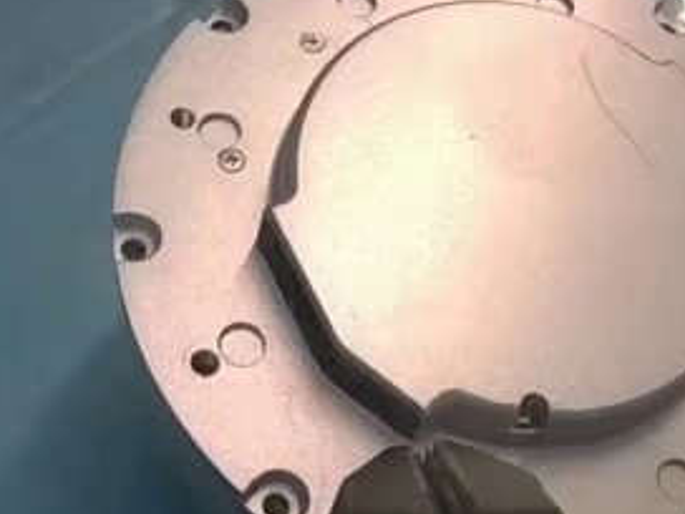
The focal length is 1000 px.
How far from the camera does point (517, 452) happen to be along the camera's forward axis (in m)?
0.106

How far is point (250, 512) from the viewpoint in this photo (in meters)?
0.099

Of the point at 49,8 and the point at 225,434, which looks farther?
the point at 49,8

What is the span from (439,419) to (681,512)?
2.8 centimetres

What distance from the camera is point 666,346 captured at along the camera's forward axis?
0.109 metres

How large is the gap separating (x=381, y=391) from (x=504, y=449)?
1.5 cm

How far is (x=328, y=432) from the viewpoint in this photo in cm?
10.3

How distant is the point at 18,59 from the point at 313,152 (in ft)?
0.402

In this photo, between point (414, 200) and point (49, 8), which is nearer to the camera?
point (414, 200)

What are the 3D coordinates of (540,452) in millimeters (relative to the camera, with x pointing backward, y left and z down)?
(-106, -21, 21)

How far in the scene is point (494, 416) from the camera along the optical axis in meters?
0.104

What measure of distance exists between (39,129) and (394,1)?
3.56 inches

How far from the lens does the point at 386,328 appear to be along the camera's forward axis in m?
0.105

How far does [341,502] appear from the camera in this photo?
87 millimetres

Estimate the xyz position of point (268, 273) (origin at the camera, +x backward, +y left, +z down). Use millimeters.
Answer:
(-112, 8, 2)

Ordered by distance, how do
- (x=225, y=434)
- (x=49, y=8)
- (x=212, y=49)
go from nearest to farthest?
1. (x=225, y=434)
2. (x=212, y=49)
3. (x=49, y=8)

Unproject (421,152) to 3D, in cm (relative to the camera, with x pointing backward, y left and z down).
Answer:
(-11.8, -0.9, -1.2)

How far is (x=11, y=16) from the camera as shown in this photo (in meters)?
0.227

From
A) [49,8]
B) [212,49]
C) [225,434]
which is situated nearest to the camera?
[225,434]

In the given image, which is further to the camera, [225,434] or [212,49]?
[212,49]

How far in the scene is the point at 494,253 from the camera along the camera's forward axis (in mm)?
112

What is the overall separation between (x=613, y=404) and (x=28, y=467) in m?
0.082

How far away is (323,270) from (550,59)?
0.044 meters
